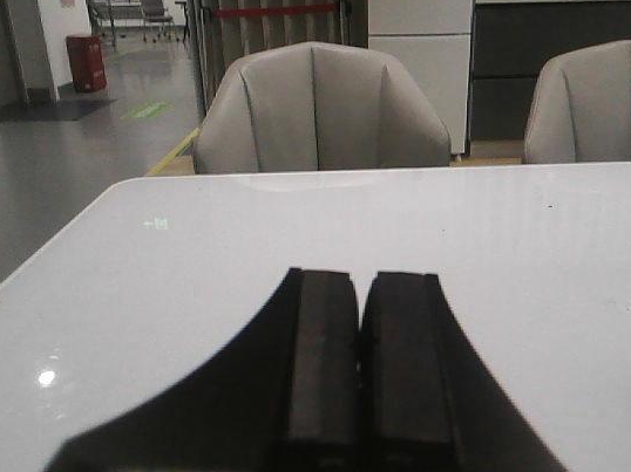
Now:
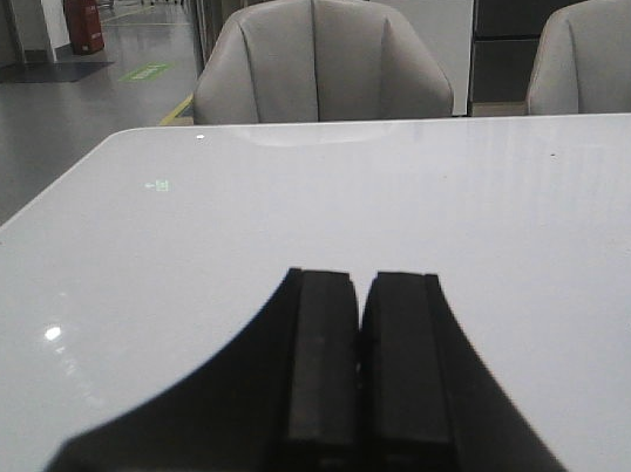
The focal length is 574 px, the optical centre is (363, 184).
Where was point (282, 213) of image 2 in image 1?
[281, 269]
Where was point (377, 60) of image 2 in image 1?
[375, 106]
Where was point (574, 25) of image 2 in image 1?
[568, 73]
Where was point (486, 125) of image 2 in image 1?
[484, 174]
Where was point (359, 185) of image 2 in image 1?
[359, 238]
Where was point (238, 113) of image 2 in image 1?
[239, 159]
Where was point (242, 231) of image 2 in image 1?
[242, 288]
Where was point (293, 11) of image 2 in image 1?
[293, 59]
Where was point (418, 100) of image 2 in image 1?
[416, 145]
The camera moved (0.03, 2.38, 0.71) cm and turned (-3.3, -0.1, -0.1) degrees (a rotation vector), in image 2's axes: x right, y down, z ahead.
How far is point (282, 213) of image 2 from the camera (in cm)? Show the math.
In image 1: (281, 269)
Lens distortion: small
With the camera's turn undone = (281, 269) rotated by (3.3, 0.1, 0.1) degrees = (282, 235)
Disparity in y = 235 - 213 = 22 px
Pixels from centre = 235 - 184 = 51 px
Depth = (focal length * move down - pixels from centre * move ahead) / disparity = (574 * 2.38 - 51 * 0.71) / 22 = (1366.12 - 36.21) / 22 = 1329.91 / 22 = 60.5 cm
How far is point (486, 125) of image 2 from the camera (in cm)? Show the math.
In image 1: (484, 174)
Lens distortion: small
With the camera's turn undone = (484, 174) rotated by (3.3, 0.1, 0.1) degrees = (485, 141)
Disparity in y = 141 - 125 = 16 px
Pixels from centre = 141 - 184 = -43 px
Depth = (focal length * move down - pixels from centre * move ahead) / disparity = (574 * 2.38 - (-43) * 0.71) / 16 = (1366.12 - (-30.53)) / 16 = 1396.65 / 16 = 87.3 cm
